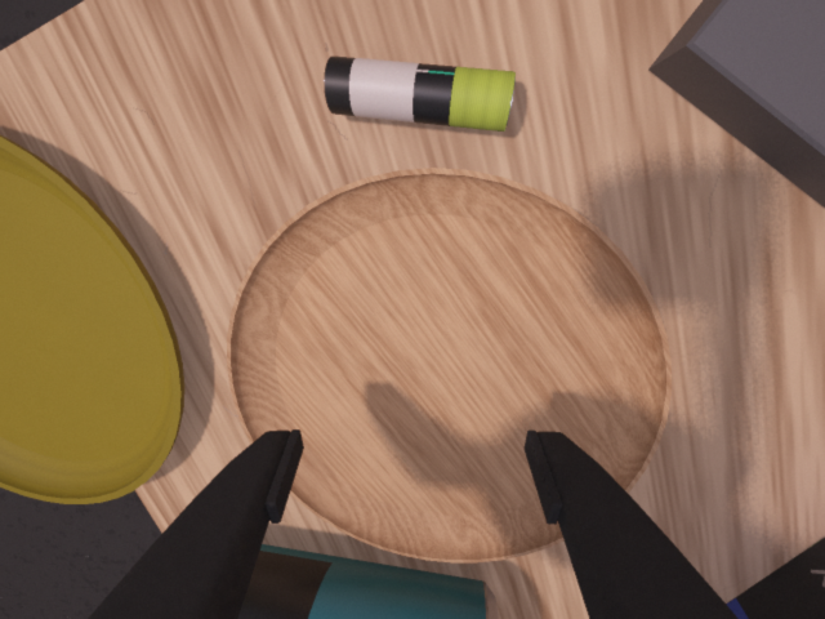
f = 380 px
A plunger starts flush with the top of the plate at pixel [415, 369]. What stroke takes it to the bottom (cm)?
1.0 centimetres.

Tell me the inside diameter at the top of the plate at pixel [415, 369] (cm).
14.6 centimetres.

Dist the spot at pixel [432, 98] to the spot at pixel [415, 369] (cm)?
8.6 centimetres.

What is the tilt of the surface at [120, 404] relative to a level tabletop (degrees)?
0 degrees.

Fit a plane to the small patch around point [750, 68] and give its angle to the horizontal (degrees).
0 degrees.

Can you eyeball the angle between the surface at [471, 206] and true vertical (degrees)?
63 degrees.

